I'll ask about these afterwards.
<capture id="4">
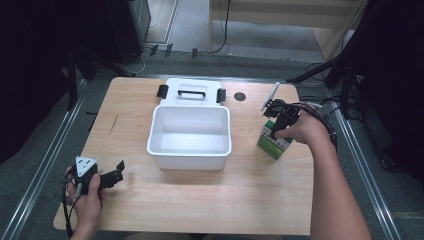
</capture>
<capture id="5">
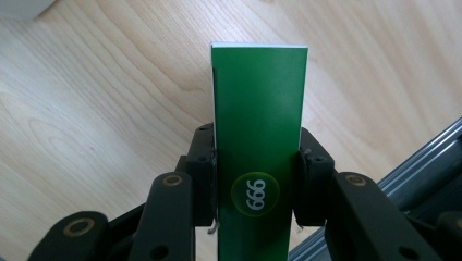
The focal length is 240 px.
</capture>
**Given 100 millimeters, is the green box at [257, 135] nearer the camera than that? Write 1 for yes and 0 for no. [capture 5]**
1

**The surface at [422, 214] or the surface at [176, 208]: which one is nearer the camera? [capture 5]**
surface at [176, 208]

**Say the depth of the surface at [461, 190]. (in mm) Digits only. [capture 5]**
269

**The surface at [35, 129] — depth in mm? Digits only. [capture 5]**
204

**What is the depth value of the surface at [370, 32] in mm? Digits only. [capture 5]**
215

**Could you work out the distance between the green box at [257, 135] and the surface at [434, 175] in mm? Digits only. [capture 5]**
282

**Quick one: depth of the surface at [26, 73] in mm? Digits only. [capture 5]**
193

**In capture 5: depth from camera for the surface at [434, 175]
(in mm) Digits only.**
260

